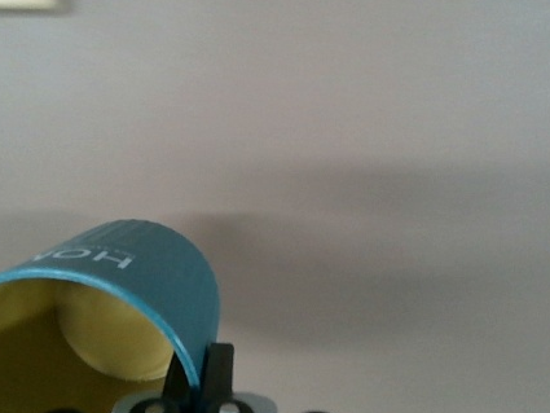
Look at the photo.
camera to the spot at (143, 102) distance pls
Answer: 29.6 cm
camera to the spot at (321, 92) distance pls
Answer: 30.3 cm
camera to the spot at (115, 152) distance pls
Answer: 30.0 cm
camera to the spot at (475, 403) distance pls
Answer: 35.4 cm
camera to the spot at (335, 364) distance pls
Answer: 34.0 cm
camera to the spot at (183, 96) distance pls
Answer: 29.7 cm
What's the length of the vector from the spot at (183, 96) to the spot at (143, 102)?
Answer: 2.5 cm
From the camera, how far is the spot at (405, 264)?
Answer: 33.0 cm
